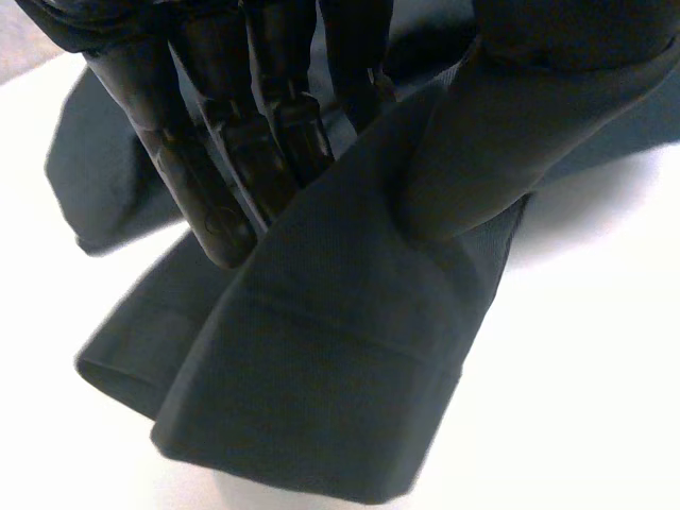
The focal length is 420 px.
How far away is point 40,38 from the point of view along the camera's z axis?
0.534 m

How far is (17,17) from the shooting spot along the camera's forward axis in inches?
20.09

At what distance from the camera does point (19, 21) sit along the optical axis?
1.682 feet

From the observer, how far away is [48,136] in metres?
0.427

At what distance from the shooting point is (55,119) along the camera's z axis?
0.445m

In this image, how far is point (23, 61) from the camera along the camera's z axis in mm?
533
